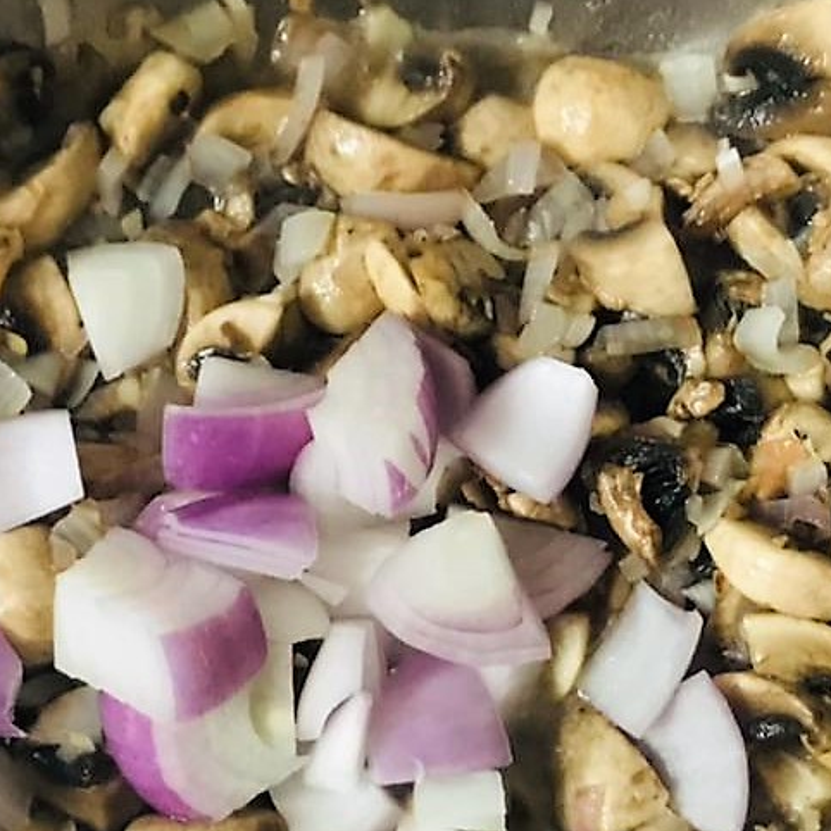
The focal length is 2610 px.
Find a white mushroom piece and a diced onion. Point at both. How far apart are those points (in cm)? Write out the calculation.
White mushroom piece: pixel (799, 68), depth: about 37.6 cm
Diced onion: pixel (642, 661), depth: about 36.6 cm
Offset in the image plane: about 8.8 cm
Depth offset = 37.6 - 36.6 = 1.0 cm
Straight-line distance = sqrt(offset in the image plane^2 + depth offset^2) = sqrt(8.8^2 + 1.0^2) = 8.9 cm
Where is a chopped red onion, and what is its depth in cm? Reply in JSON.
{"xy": [156, 628], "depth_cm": 34.3}
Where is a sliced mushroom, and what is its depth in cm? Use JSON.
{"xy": [376, 159], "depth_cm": 37.3}
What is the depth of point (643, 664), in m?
0.366
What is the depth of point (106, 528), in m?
0.359
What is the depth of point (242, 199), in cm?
37.7
